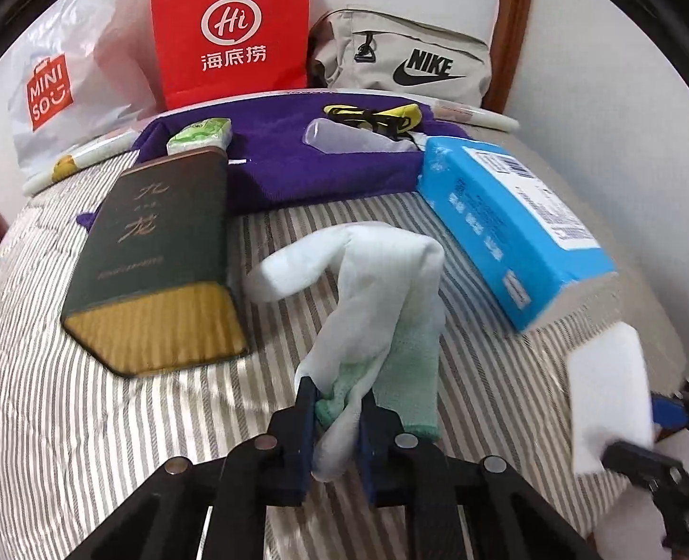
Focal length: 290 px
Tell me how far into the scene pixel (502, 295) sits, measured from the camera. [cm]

17.0 cm.

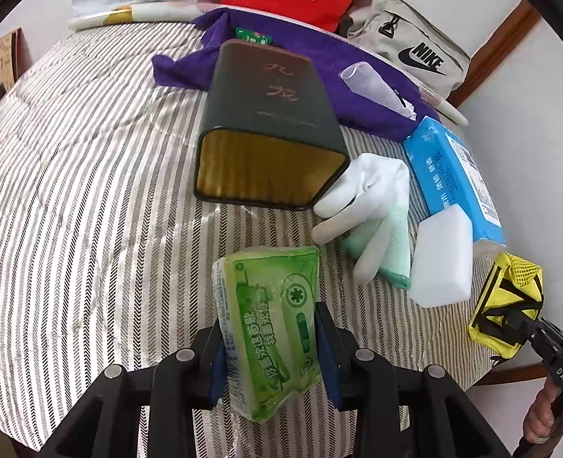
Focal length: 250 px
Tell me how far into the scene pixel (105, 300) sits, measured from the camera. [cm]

10.5 cm.

